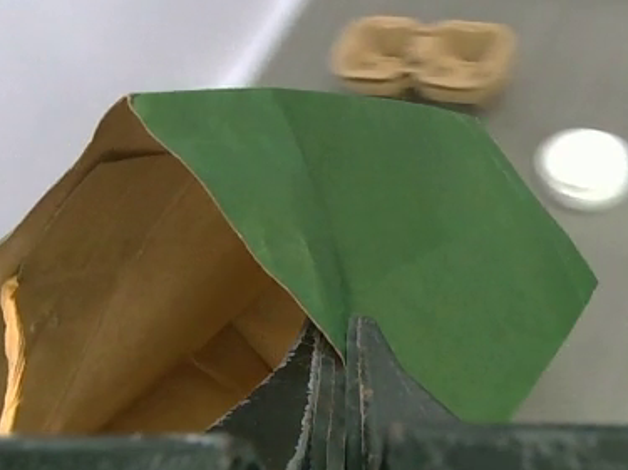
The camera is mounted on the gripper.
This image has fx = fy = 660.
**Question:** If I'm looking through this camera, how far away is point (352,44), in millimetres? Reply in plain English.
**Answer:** In this image, the depth of point (352,44) is roughly 840mm.

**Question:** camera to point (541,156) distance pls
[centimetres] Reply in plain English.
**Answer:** The distance between the lens and point (541,156) is 72.8cm.

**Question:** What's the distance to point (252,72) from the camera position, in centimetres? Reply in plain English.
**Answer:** Looking through the camera, point (252,72) is about 96.6cm away.

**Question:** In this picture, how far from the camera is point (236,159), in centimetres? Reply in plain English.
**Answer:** Point (236,159) has a depth from the camera of 13.4cm.

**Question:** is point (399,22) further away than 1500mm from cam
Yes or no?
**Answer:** no

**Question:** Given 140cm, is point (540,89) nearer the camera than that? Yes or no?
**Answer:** yes

